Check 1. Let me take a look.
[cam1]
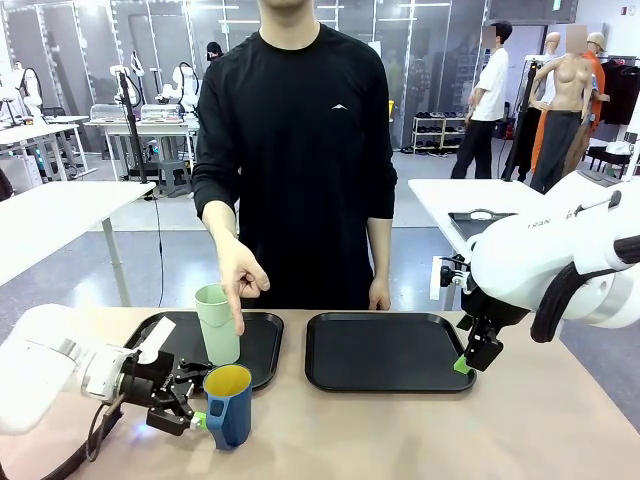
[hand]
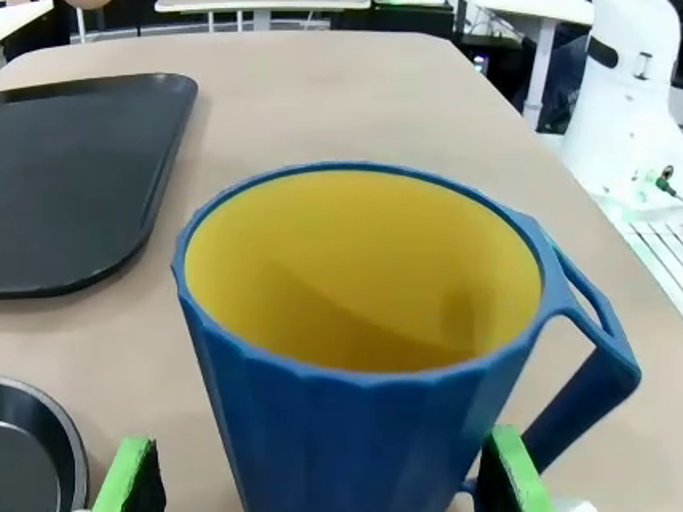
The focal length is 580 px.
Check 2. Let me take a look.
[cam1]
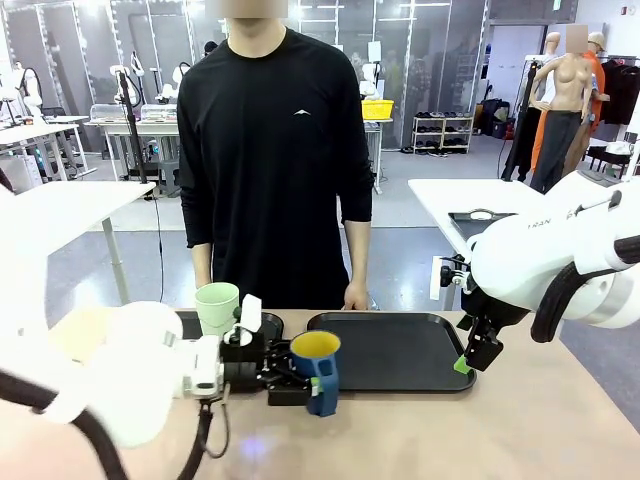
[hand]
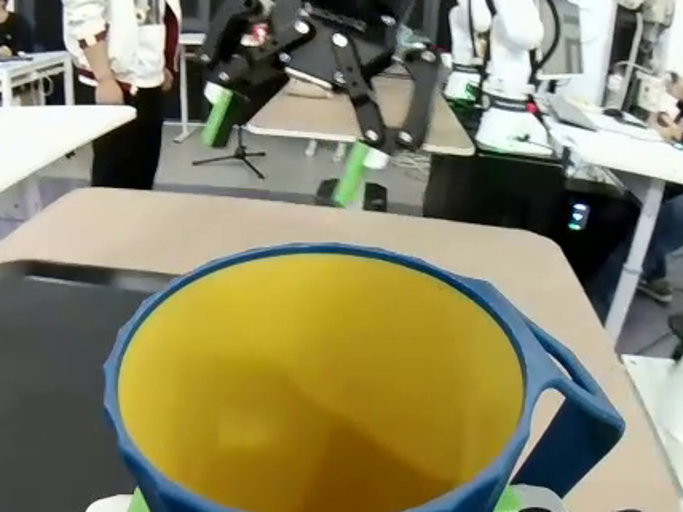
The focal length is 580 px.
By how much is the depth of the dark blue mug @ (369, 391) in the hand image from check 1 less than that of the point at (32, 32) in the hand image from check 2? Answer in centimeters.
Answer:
411.5 cm
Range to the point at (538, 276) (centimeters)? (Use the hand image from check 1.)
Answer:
about 11.6 cm
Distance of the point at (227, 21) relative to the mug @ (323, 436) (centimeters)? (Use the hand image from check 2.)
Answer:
about 28.3 cm
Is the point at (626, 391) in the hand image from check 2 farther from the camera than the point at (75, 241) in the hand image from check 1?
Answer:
yes
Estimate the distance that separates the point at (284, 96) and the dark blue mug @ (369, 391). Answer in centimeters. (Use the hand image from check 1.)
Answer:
about 47.3 cm
